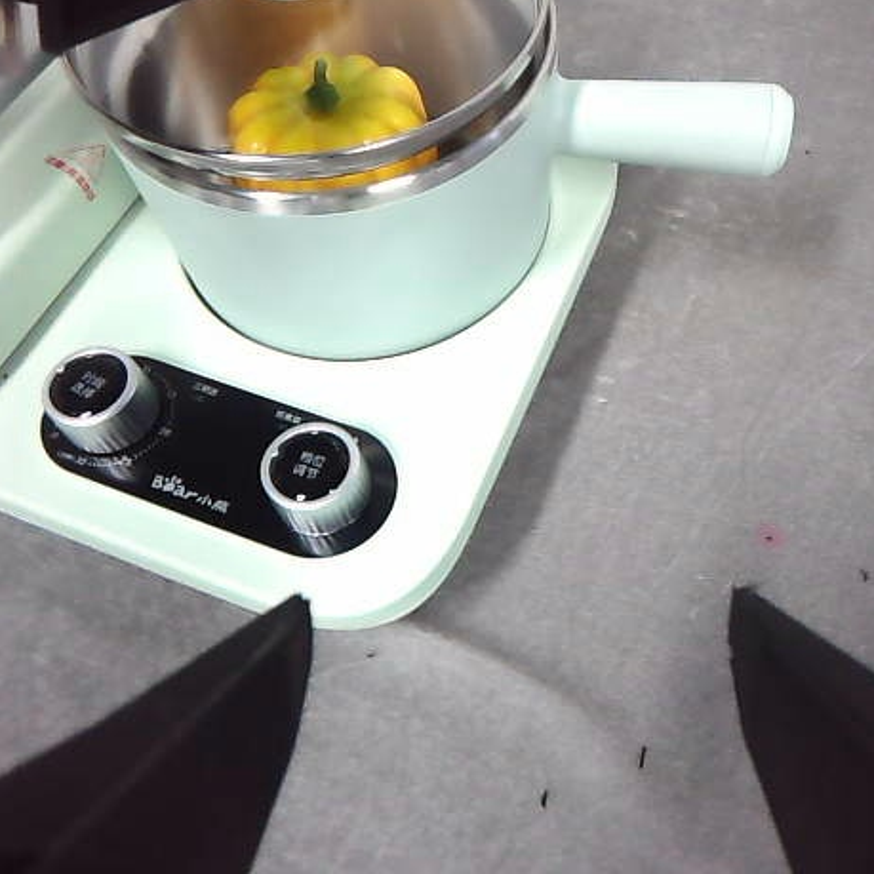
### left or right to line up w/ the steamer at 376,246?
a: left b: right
a: left

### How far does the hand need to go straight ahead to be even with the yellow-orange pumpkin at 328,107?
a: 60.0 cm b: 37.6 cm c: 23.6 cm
c: 23.6 cm

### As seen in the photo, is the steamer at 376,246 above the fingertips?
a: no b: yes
b: yes

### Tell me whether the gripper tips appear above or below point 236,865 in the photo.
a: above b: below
a: above

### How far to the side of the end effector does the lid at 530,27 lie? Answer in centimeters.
right: 0.4 cm

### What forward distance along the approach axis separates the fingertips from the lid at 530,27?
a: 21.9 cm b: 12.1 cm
a: 21.9 cm

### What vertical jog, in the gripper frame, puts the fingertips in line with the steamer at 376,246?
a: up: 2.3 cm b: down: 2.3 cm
a: up: 2.3 cm

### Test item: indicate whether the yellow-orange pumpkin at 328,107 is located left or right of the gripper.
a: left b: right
a: left

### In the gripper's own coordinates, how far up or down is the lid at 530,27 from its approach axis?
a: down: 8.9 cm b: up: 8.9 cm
b: up: 8.9 cm

